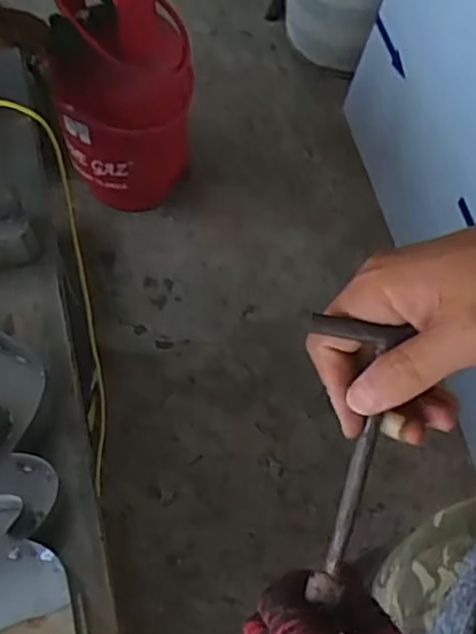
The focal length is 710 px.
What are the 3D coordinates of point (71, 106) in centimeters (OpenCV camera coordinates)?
(-33.4, -41.9, 146.0)

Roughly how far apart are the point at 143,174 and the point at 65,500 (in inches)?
45.19

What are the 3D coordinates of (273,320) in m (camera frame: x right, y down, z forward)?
(0.084, 0.010, 1.699)

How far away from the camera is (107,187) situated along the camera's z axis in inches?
68.29

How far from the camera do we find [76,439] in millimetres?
724

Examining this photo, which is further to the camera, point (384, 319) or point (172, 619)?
point (172, 619)

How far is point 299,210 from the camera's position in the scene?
6.522 feet

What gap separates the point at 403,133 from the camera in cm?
185.5

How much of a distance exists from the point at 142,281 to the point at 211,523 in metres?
0.616

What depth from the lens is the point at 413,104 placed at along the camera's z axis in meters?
1.816

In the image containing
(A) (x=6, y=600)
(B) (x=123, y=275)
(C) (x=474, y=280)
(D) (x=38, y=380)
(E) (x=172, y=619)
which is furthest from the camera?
(B) (x=123, y=275)

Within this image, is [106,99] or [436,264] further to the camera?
[106,99]

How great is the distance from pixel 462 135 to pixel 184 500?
3.769ft

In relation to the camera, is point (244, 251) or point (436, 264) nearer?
point (436, 264)

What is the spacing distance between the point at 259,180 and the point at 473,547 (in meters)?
1.530

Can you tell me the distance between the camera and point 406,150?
6.169 ft

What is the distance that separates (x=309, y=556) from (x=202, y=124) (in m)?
1.130

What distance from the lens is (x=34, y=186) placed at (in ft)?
3.046

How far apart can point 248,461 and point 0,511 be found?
2.880 feet

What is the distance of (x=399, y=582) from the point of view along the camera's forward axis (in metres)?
0.612

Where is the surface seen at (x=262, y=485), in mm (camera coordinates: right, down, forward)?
(51, 353, 1455)

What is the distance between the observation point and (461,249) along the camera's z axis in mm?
320

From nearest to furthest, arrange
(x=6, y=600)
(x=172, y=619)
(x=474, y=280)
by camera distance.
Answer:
(x=474, y=280) < (x=6, y=600) < (x=172, y=619)
